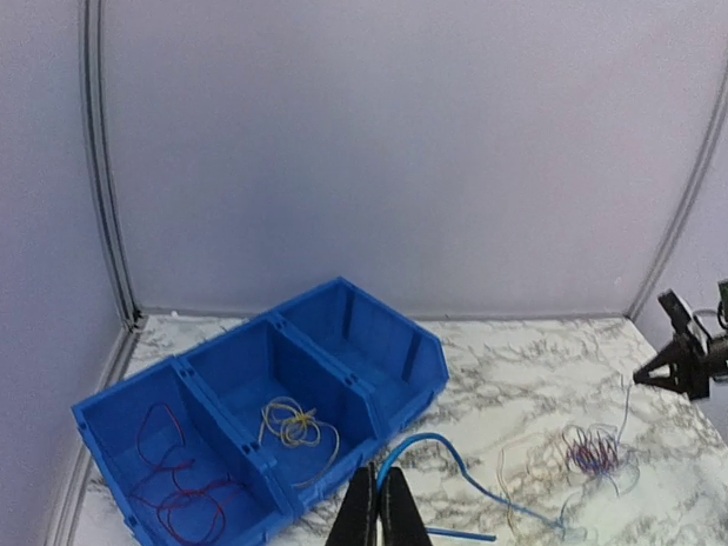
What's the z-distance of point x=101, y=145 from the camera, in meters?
~0.514m
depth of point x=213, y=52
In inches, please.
~18.9in
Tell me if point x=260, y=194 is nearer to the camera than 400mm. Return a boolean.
false
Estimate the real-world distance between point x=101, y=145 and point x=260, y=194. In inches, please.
~11.1in
